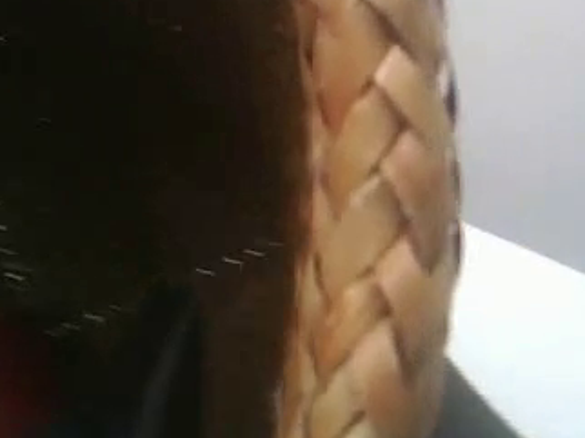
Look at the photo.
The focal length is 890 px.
Give me the depth of point <569, 168>. (in m) Digits only.
=> 1.142
Give me the depth of point <467, 86>. (in m) Digits only.
=> 1.114
Give me the depth of point <495, 162>. (in m) Digits only.
=> 1.171
Give me the depth of point <565, 160>. (in m) Digits only.
=> 1.138
